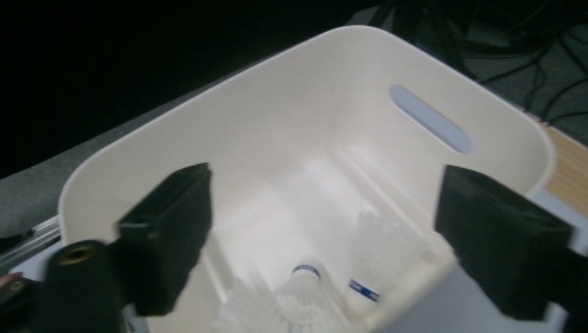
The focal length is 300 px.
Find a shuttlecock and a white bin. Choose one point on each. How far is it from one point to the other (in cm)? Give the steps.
Shuttlecock: pixel (388, 246), depth ≈ 28.5 cm
White bin: pixel (301, 129), depth ≈ 31.0 cm
Offset in the image plane ≈ 14.0 cm
Depth offset = 31.0 - 28.5 = 2.5 cm
Total distance = √(offset in the image plane² + depth offset²) = √(14.0² + 2.5²) = 14.2 cm
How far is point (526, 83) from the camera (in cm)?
122.1
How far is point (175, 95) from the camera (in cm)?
123.6
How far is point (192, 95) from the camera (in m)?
1.29
